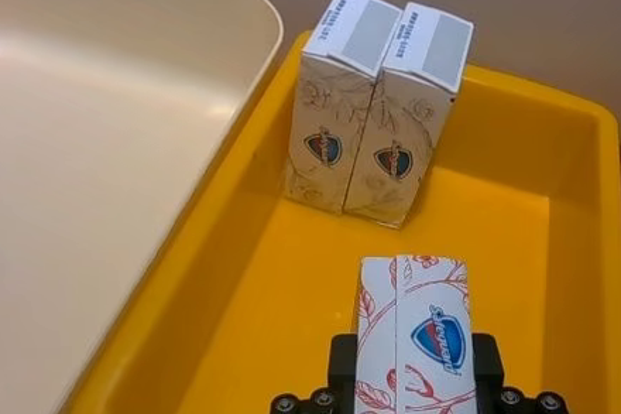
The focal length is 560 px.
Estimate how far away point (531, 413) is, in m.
0.147
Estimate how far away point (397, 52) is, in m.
0.244
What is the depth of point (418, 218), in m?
0.324
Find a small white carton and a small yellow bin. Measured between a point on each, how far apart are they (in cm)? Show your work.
Small white carton: pixel (343, 52), depth ≈ 24.2 cm
Small yellow bin: pixel (227, 325), depth ≈ 26.5 cm
Offset in the image plane ≈ 13.5 cm
Depth offset = 26.5 - 24.2 = 2.3 cm
Straight-line distance = √(offset in the image plane² + depth offset²) = √(13.5² + 2.3²) = 13.7 cm
